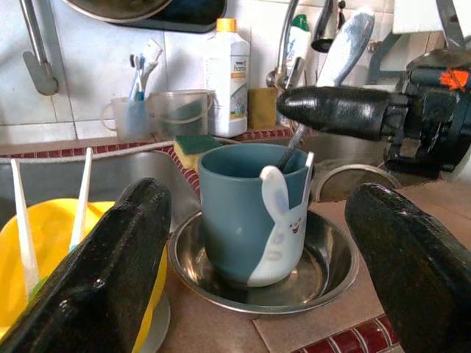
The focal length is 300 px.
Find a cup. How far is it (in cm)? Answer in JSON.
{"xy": [254, 205], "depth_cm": 19.1}
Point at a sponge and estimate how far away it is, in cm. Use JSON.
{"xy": [190, 146], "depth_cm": 47.8}
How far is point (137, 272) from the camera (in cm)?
7.1
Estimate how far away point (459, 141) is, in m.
0.15
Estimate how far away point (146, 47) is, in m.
0.52
